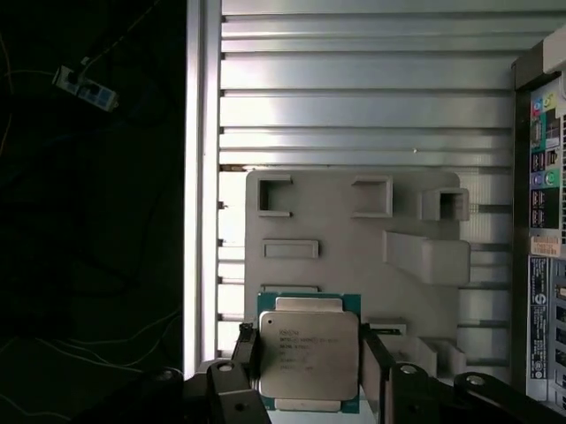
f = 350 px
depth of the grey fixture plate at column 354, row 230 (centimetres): 35.8
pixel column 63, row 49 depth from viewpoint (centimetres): 121.8
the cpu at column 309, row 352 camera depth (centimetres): 14.7
